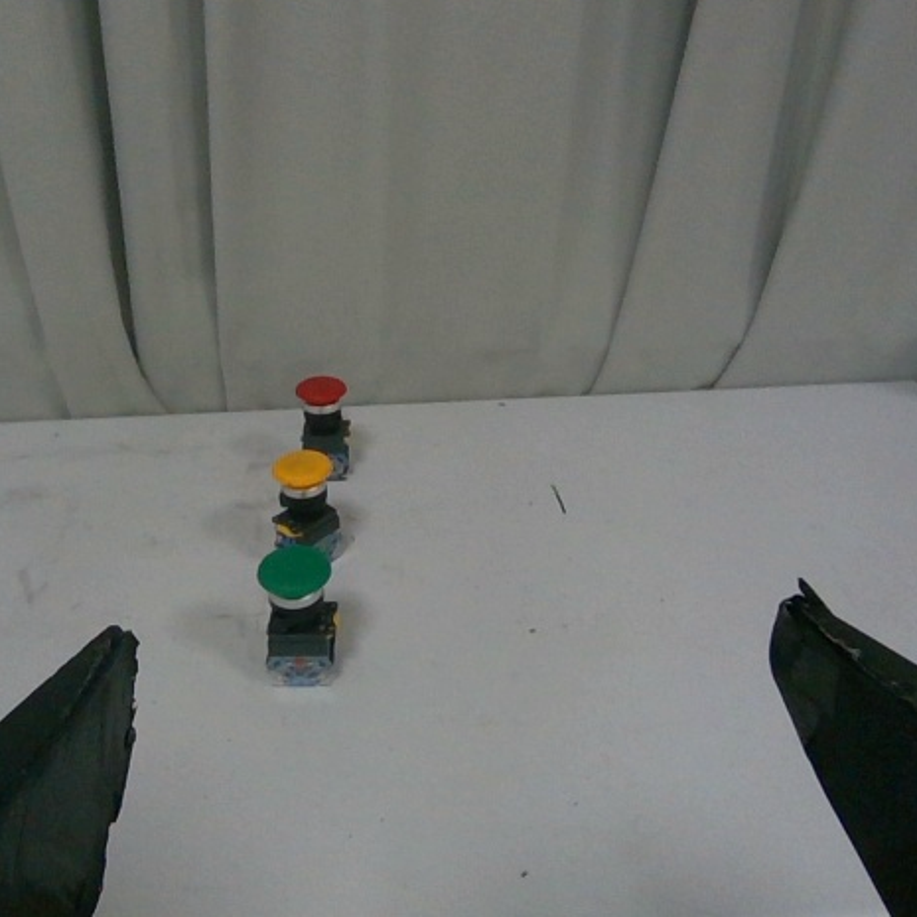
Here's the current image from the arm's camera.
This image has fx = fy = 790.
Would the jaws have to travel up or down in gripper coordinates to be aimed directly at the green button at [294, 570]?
down
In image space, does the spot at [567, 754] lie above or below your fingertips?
below
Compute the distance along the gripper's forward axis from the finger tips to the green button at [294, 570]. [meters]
approximately 0.243 m
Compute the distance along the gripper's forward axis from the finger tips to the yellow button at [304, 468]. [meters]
approximately 0.343 m
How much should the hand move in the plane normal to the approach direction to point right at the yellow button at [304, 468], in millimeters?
44 mm to the left / 183 mm down
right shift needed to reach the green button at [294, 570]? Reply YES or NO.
NO
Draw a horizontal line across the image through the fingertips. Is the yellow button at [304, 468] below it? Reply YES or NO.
NO
